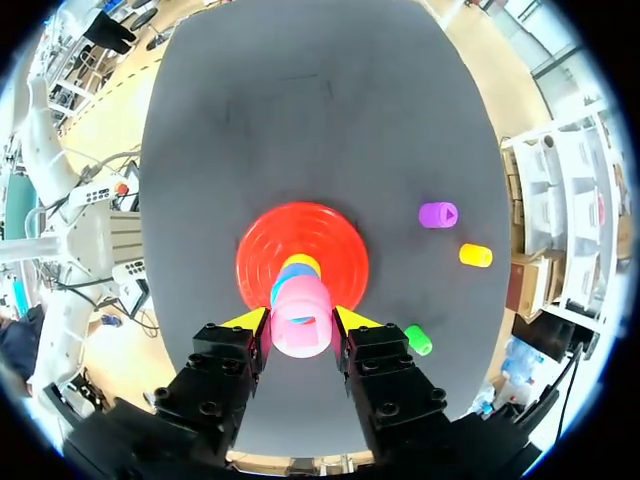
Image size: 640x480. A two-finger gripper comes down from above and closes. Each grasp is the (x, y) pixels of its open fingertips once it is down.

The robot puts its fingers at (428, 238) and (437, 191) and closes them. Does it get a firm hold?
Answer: Yes

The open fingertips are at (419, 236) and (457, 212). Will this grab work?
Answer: Yes

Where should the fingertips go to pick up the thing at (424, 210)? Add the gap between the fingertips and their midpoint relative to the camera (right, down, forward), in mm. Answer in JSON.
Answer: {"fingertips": [[434, 196], [436, 234]], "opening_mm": 53, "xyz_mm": [173, -25, 250]}

